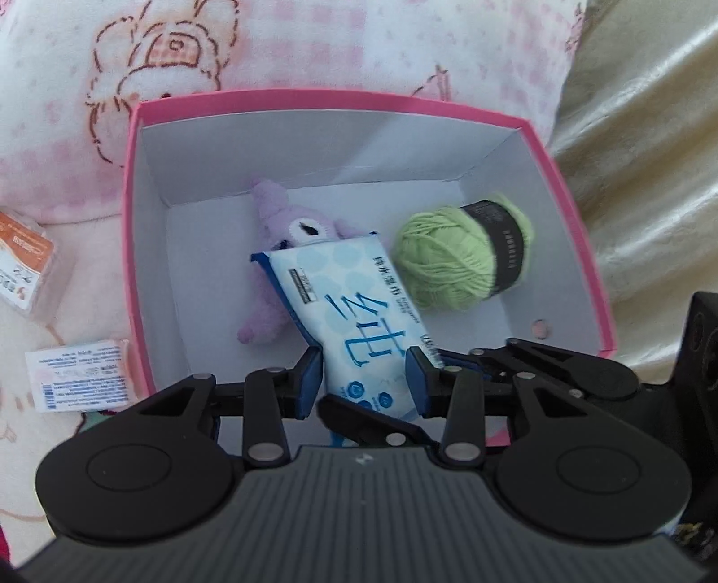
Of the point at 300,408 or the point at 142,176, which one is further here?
the point at 142,176

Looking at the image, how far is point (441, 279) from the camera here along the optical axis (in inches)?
8.57

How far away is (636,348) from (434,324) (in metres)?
0.40

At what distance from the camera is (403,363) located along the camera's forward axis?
156 millimetres

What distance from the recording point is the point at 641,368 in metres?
0.38

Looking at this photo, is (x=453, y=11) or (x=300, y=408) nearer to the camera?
(x=300, y=408)

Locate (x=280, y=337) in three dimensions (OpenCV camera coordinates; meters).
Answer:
(-0.055, 0.040, 0.219)

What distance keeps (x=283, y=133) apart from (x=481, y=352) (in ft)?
0.56

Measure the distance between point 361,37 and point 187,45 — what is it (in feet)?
0.39

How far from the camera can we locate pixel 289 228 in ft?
0.67

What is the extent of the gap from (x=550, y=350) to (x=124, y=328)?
0.26 m

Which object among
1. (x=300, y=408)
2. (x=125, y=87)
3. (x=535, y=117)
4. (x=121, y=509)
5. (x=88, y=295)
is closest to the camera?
(x=121, y=509)

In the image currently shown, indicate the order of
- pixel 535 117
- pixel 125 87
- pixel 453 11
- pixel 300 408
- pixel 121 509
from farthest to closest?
pixel 535 117
pixel 453 11
pixel 125 87
pixel 300 408
pixel 121 509

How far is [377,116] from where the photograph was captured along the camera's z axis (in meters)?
0.19

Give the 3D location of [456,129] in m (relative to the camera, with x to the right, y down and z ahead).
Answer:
(0.070, -0.111, 0.228)

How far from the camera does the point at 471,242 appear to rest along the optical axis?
0.700 ft

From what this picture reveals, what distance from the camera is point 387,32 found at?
197 mm

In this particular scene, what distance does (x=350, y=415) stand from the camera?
119 mm

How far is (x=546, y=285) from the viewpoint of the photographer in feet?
0.84

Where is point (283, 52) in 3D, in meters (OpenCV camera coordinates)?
(-0.051, -0.145, 0.178)

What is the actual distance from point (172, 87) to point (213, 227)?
10.5 cm

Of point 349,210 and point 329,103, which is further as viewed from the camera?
point 349,210

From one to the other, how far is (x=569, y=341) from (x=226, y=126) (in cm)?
29.4
